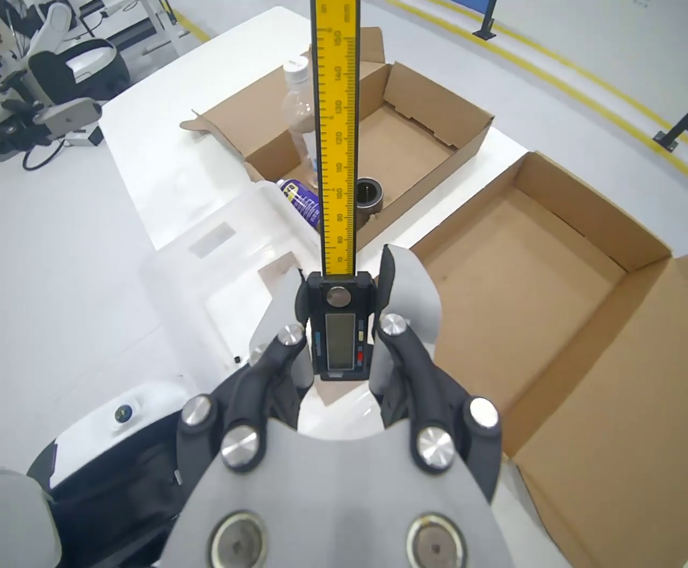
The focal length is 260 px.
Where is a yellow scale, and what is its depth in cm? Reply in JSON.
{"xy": [335, 20], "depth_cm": 7.8}
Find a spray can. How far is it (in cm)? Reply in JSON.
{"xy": [302, 198], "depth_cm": 37.5}
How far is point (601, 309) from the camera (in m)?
0.311
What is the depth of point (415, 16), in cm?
206.8
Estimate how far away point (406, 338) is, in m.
0.083
